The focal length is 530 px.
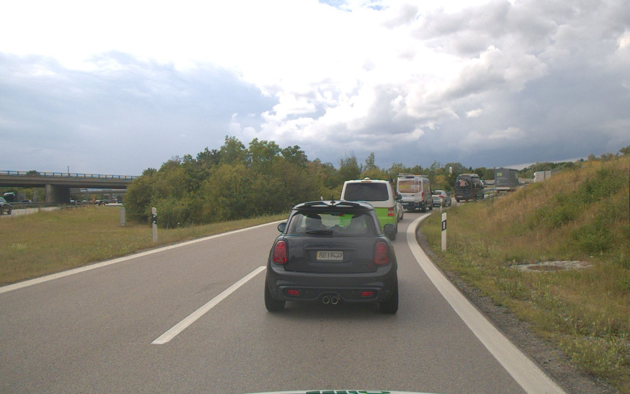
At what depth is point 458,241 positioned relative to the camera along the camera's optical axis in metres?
16.5

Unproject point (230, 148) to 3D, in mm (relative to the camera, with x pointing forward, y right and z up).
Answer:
(56219, -9558, 4579)

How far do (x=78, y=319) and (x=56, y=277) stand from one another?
12.0 ft

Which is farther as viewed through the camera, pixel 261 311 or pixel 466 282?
pixel 466 282

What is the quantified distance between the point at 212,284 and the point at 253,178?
132 ft

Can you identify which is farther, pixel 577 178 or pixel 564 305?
pixel 577 178

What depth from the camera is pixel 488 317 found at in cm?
676

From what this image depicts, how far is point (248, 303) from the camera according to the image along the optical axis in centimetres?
749

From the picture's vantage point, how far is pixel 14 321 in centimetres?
641

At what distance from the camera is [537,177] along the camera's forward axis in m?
28.9

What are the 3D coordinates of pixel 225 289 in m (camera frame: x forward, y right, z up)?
(8.58, -1.53, -1.48)

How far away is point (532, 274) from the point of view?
957 centimetres

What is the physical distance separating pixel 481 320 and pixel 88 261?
8839mm

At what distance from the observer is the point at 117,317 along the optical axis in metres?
6.59

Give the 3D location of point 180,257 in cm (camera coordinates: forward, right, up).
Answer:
(1275, -337, -147)

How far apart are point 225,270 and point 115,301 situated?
324cm

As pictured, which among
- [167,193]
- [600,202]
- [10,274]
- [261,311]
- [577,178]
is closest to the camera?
[261,311]

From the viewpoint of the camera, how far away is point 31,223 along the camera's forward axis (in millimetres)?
37593

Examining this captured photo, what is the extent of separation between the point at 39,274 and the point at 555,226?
48.1 ft

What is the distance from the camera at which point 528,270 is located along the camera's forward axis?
10.7 m

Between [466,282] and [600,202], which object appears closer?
[466,282]

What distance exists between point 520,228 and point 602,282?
31.9ft

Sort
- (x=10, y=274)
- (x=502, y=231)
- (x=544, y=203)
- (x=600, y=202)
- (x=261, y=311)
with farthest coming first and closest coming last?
(x=544, y=203) → (x=502, y=231) → (x=600, y=202) → (x=10, y=274) → (x=261, y=311)
